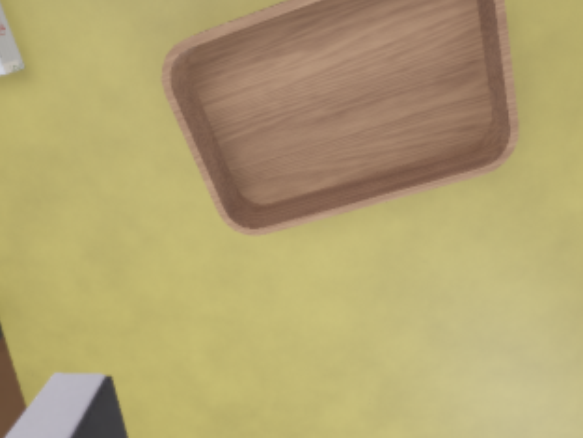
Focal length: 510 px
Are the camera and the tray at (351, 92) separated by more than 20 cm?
yes
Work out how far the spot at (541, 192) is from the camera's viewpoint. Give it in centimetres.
That's 35.4 cm.
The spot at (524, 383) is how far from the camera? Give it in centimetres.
Around 42.4 cm.
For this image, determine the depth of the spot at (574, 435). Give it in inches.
Roughly 17.5 in from the viewpoint.
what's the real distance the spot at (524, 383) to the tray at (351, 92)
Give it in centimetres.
Somewhere around 29.2 cm.
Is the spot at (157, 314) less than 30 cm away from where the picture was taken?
no
